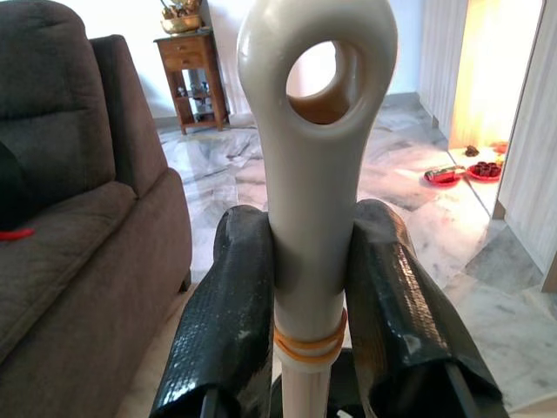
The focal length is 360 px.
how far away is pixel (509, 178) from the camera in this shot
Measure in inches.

The depth is 49.2 inches.

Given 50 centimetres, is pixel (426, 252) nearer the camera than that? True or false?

false

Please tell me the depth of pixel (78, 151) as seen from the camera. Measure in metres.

Approximately 0.799 metres.

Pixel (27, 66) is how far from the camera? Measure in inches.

About 30.3 inches from the camera.

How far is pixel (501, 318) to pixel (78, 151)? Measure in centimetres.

Straight line: 117.1 centimetres.

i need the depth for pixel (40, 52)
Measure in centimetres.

I'd estimate 76.8 centimetres.

